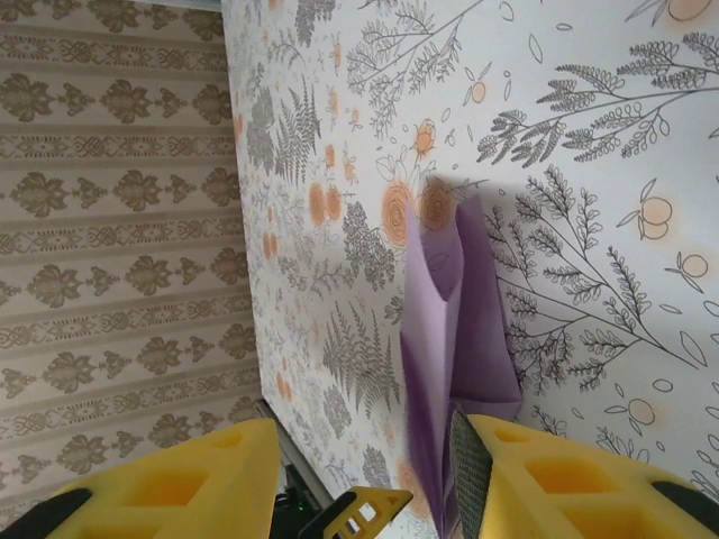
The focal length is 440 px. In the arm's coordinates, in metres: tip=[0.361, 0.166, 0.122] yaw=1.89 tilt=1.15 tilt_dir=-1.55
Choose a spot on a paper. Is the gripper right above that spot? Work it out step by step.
Paper: at (455, 356)
Going straight down, the gripper lands at: (673, 350)
Gap right in the image ≈ -0.107 m
Gap up in the image ≈ -0.038 m
Image right, in the arm's axes = (cos(yaw), sin(yaw)) = (cos(1.89), sin(1.89)) = (-0.314, 0.949)
Image up, in the arm's axes = (-sin(yaw), cos(yaw)) = (-0.949, -0.314)
Move = gap right · image right + gap up · image up = -0.107 · (-0.314, 0.949) + (-0.038) · (-0.949, -0.314) = (0.070, -0.090) m
Target = tip + move = (0.361, 0.166) + (0.070, -0.090) = (0.431, 0.076) m
Length of the move = √(0.070² + (-0.090)²) = 0.114 m
Lined up (within 0.02 m)? 0.114 ≥ 0.02, so no
